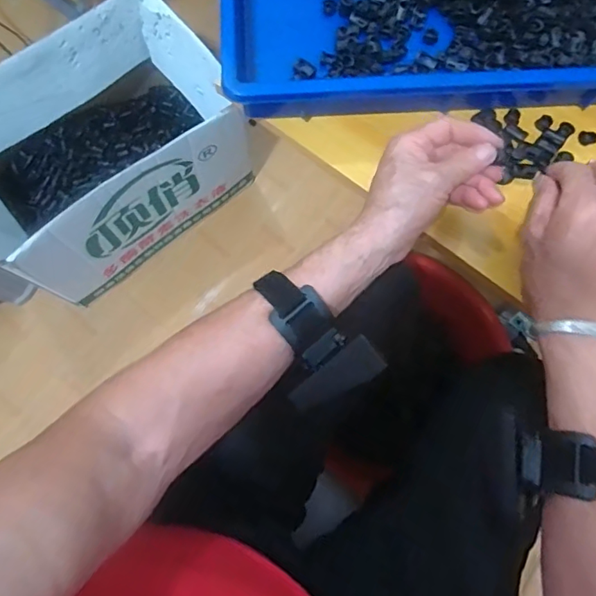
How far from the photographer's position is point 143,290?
93.2 cm

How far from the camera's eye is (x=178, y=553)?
379 mm

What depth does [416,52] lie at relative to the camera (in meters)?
0.432

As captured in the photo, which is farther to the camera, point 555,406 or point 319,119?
point 319,119

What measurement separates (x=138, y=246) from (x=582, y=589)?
0.713m

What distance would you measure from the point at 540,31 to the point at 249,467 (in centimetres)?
46.1

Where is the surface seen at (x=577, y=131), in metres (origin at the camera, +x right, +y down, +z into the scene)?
(0.241, -0.148, 0.430)

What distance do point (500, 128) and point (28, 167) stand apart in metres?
0.740

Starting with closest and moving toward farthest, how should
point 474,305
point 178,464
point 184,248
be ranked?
point 178,464 < point 474,305 < point 184,248

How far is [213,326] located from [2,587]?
16.4 centimetres

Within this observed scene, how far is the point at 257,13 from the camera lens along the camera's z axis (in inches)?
17.18

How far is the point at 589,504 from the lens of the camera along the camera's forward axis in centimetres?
31.7

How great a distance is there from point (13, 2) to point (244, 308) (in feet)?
3.666

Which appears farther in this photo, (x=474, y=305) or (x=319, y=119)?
(x=474, y=305)

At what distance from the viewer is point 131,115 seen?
0.882 m

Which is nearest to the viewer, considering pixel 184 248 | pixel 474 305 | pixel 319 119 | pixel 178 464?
pixel 178 464

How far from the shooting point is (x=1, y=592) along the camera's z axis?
0.729ft

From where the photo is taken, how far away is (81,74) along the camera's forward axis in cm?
76.7

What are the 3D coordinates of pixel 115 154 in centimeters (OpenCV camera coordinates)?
(-31.6, -25.3, 83.2)

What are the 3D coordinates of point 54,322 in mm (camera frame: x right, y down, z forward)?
(-428, 34, 891)

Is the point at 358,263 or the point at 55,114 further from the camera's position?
the point at 55,114

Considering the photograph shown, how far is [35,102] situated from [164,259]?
34.1 cm

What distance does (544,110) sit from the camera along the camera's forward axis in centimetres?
43.3
